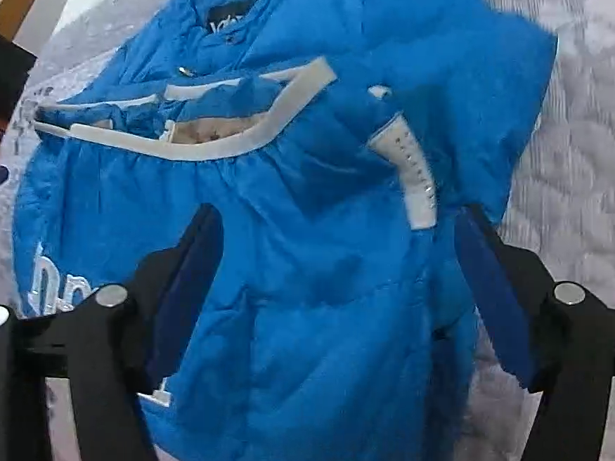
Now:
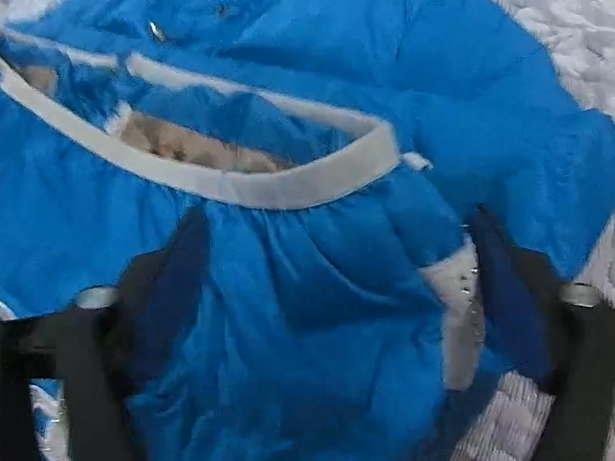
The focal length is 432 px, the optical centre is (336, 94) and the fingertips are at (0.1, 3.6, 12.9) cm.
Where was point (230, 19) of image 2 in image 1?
[238, 43]
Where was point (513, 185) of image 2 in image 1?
[451, 88]
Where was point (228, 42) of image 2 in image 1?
[240, 60]
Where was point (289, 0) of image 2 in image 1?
[276, 14]
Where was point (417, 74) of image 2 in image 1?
[379, 37]
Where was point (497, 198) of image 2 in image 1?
[439, 100]
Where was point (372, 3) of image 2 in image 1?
out of view
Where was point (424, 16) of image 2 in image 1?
out of view
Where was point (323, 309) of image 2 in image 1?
[322, 191]
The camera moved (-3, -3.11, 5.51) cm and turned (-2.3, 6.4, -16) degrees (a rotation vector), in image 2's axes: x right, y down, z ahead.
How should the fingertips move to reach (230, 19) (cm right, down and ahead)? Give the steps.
Match in image 1: (238, 43)
Lens distortion: small
Corrected for the turn = (238, 43) rotated by (2.3, -6.4, 16) degrees = (207, -9)
Parallax in y = -9 − 19 = -28 px
Pixels from centre = -9 − 94 = -103 px
Depth = (focal length × move down − pixels from centre × move ahead) ÷ parallax = (432 × (-3.11) − (-103) × 5.51) ÷ (-28) = (-1343.52 − (-567.53)) ÷ (-28) = -775.99 ÷ (-28) = 27.7 cm
Right of the camera ≈ -7.0 cm
Down from the camera ≈ -5.0 cm
Offset = (right, down, depth) − fingertips = (-7.0, -5.0, 27.7) − (0.1, 3.6, 12.9) = (-7.1, -8.6, 14.8) cm
Between the fingers? no
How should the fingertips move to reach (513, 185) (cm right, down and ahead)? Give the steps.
Match in image 1: (451, 88)
Lens distortion: too large to triangulate
Depth ≈ 13.5 cm
Right of the camera ≈ 6.0 cm
Down from the camera ≈ 3.1 cm
Offset = (right, down, depth) − fingertips = (6.0, 3.1, 13.5) − (0.1, 3.6, 12.9) = (5.9, -0.5, 0.6) cm
Between the fingers? no
